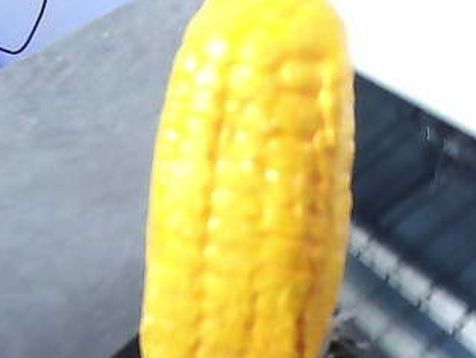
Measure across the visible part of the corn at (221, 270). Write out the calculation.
Actual size ≈ 3.1 cm
Opposite edges: (148, 266), (340, 278)
Apparent size = sqrt((340 - 148)^2 + (278 - 266)^2) = 192 px
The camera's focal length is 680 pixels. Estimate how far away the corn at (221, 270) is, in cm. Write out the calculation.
Depth = focal length * actual size / apparent size = 680 * 3.1 / 192 = 11.0 cm
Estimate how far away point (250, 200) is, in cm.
10.2
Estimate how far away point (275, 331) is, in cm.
10.4
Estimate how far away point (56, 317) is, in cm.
50.8
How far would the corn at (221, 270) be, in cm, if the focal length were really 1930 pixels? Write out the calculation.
Depth = focal length * actual size / apparent size = 1930 * 3.1 / 192 = 31.2 cm
